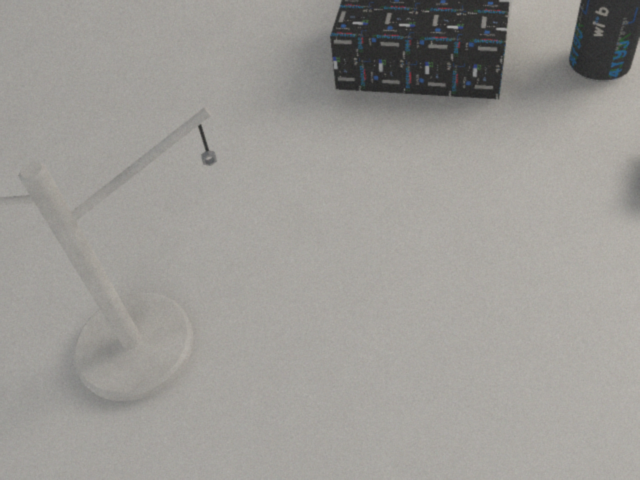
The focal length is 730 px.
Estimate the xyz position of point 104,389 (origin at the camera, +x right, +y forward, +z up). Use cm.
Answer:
(-17.8, 60.6, -12.4)

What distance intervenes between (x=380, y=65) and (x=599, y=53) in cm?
22.8

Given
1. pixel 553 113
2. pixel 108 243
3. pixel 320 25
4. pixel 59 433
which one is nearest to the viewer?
pixel 59 433

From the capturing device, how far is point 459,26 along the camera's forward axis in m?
0.761

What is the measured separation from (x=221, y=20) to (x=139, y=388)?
523 mm

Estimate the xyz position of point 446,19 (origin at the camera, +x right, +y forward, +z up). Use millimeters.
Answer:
(133, 771, 232)

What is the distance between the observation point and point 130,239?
28.48 inches

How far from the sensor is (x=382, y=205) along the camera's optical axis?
71.8 cm

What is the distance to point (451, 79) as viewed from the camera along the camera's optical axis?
0.786 m

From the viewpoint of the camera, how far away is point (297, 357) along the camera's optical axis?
0.623 meters

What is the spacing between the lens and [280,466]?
565mm

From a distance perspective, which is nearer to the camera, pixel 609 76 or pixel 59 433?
pixel 59 433

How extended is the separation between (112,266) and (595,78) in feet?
1.779

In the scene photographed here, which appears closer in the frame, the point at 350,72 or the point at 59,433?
the point at 59,433

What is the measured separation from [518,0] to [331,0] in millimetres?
233

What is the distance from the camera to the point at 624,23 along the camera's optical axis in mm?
733

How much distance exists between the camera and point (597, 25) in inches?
29.29

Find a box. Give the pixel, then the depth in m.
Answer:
(421, 46), 0.761 m
